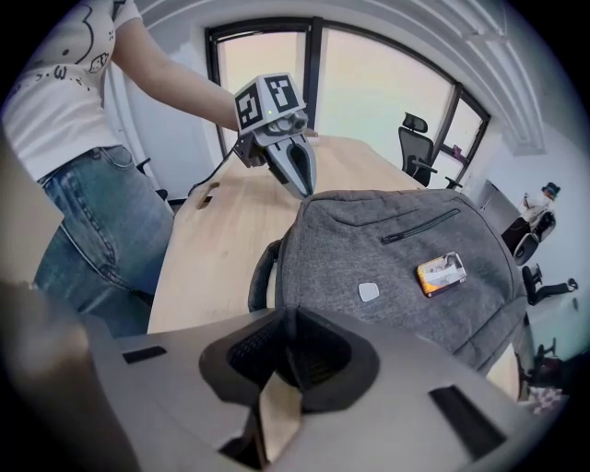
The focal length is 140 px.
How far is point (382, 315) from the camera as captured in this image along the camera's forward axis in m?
0.12

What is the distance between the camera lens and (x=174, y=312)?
139 mm

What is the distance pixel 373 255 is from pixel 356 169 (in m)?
0.39

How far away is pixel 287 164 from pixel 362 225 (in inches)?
5.64

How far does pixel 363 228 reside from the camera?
0.606 ft

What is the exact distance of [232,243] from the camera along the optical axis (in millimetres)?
215

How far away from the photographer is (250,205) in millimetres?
278

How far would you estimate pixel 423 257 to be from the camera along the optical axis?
0.16 metres

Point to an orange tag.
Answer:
[441,273]

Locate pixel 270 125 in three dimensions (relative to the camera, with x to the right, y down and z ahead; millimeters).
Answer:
(-33, -160, 163)

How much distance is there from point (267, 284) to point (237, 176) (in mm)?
336

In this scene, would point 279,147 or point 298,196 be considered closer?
point 279,147

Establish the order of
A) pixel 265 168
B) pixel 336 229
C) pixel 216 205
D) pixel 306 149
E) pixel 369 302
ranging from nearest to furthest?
pixel 369 302
pixel 336 229
pixel 306 149
pixel 216 205
pixel 265 168

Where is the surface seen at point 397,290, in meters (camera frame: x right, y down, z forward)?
(0.121, 0.060, 0.136)

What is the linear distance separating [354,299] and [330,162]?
0.46 m

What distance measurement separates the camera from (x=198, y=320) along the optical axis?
0.453ft

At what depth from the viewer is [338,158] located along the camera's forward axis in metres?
0.48

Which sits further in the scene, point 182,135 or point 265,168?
point 182,135
